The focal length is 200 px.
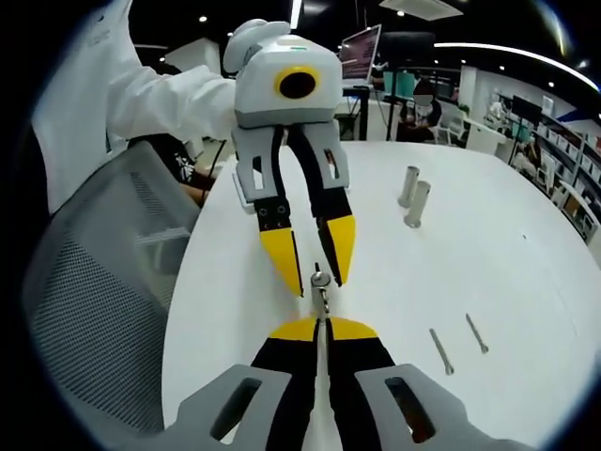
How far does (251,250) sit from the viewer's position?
0.768 feet

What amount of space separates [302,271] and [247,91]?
175 millimetres

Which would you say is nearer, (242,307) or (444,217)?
(242,307)

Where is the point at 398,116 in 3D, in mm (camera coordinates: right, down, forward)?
(942, -1245, 1799)

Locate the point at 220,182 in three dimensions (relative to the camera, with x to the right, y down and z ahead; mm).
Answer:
(-198, -99, 381)

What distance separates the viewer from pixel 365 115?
2.460 feet

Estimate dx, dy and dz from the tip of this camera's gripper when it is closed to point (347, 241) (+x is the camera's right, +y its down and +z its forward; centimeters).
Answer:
(2.0, -5.3, 1.0)

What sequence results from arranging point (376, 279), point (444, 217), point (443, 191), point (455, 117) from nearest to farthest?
point (376, 279) → point (444, 217) → point (443, 191) → point (455, 117)

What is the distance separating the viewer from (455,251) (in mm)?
218

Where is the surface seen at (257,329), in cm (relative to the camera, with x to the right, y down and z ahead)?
(-5.0, 9.0, 15.9)

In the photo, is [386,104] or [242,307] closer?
[242,307]

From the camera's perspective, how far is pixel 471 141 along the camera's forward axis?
2.213m

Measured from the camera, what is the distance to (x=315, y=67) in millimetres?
87

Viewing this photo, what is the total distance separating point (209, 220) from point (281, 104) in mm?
233

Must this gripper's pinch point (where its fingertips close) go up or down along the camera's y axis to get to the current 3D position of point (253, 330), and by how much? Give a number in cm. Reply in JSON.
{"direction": "down", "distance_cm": 3.0}

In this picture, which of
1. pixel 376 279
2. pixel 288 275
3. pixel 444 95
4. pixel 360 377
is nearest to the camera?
pixel 360 377

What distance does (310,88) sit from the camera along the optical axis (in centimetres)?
10.2

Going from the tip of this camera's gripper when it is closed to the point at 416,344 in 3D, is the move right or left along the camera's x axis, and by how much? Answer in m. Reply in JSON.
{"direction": "right", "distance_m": 0.088}

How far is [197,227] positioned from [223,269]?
0.349ft

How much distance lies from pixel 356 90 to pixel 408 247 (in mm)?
553

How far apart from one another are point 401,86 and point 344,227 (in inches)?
78.55

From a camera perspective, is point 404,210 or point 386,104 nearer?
point 404,210

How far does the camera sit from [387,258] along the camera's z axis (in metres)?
0.217

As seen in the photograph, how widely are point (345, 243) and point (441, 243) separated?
0.181 m

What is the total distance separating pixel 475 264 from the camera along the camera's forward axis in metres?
0.197

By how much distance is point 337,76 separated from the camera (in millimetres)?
99

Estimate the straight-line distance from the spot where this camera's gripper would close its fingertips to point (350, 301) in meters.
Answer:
0.064
